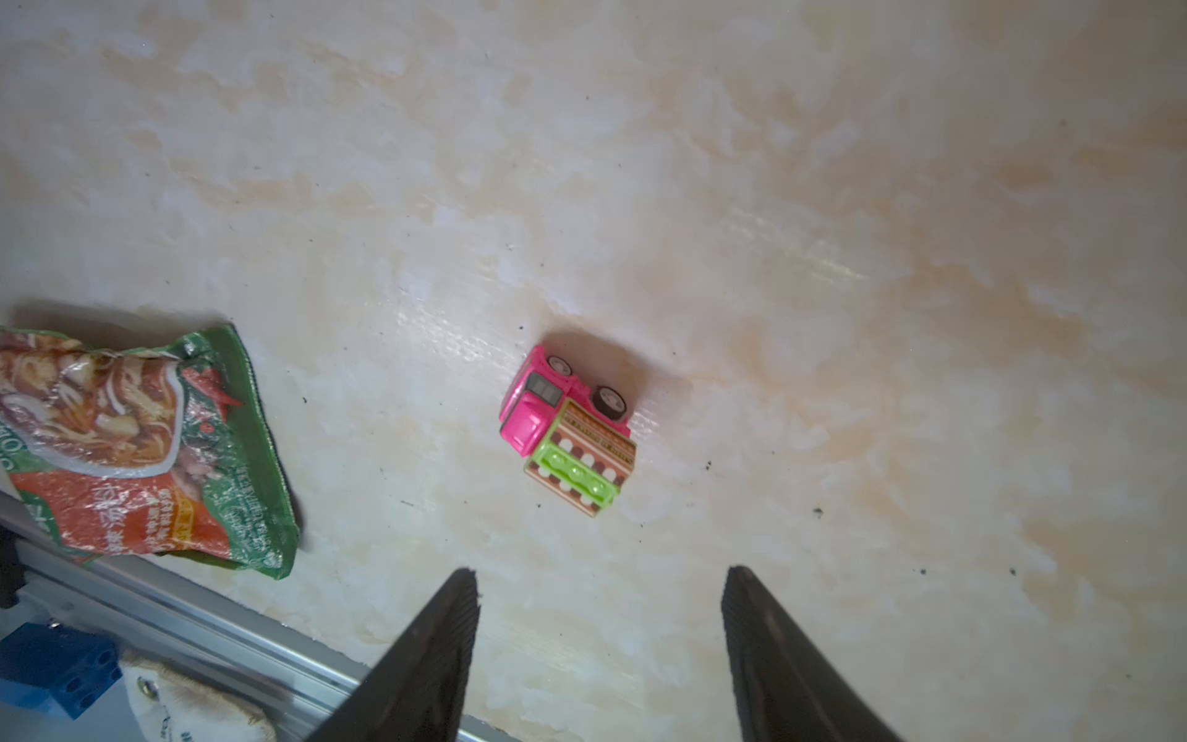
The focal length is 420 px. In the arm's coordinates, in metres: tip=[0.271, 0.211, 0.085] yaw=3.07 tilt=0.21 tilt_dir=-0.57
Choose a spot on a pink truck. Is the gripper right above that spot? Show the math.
Pink truck: pixel (569, 430)
Where the gripper would land: (617, 473)
Gap right in the picture: about -0.015 m
Gap up in the picture: about 0.013 m
Picture right, in the arm's axes = (cos(yaw), sin(yaw)) = (cos(3.07), sin(3.07)) = (-0.997, 0.072)
Picture up, in the arm's axes = (-sin(yaw), cos(yaw)) = (-0.072, -0.997)
Move = gap right * picture right + gap up * picture up = -0.015 * (-0.997, 0.072) + 0.013 * (-0.072, -0.997) = (0.014, -0.014) m
Target = tip + move = (0.271, 0.211) + (0.014, -0.014) = (0.285, 0.197) m
Distance to move = sqrt(0.014^2 + (-0.014)^2) = 0.01980 m
Lined up (within 0.02 m)? 0.01980 < 0.02, so yes
